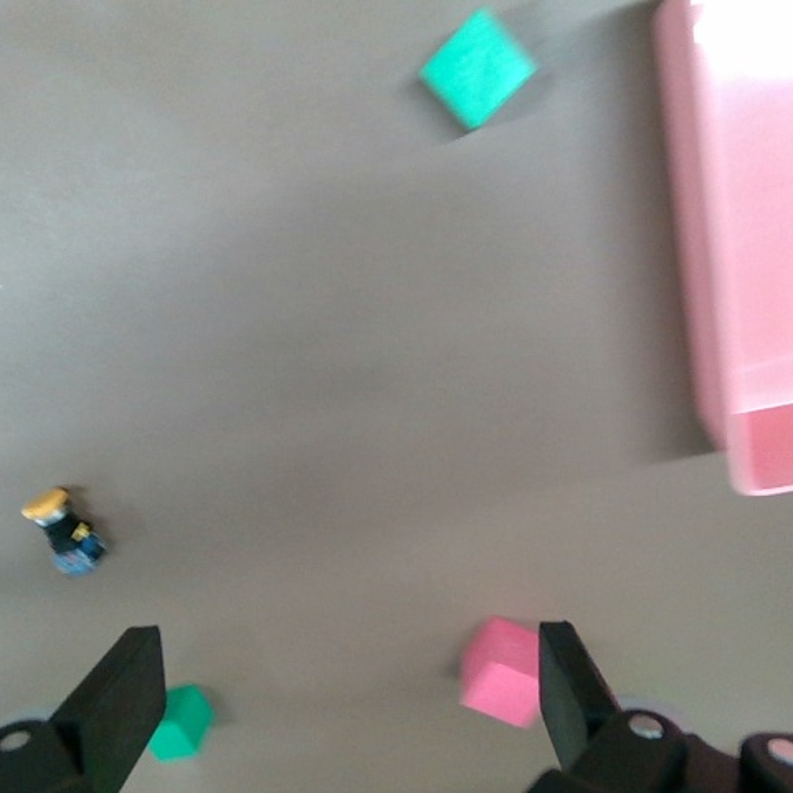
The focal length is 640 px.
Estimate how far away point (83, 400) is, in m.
0.56
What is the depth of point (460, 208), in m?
0.47
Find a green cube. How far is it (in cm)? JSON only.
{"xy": [479, 66], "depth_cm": 38.6}
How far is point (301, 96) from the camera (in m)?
0.45
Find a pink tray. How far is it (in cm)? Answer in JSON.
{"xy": [792, 94], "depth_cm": 41.7}
